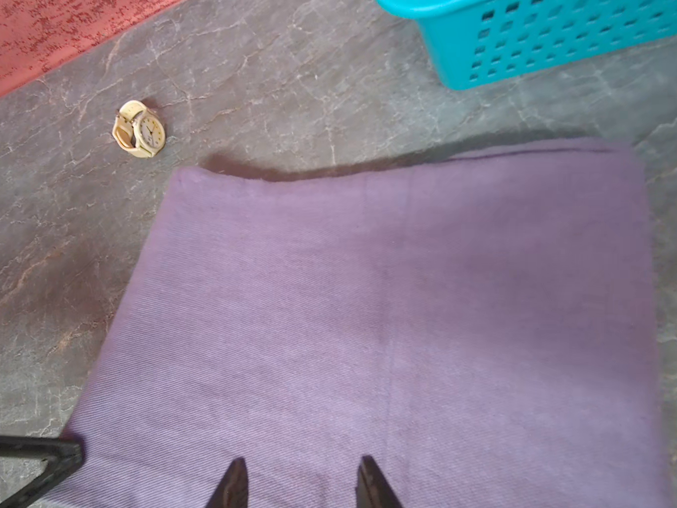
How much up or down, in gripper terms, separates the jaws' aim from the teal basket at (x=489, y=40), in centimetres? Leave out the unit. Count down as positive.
-11.9

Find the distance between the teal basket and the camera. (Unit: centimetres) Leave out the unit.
18.4

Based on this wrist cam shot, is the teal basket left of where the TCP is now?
No.

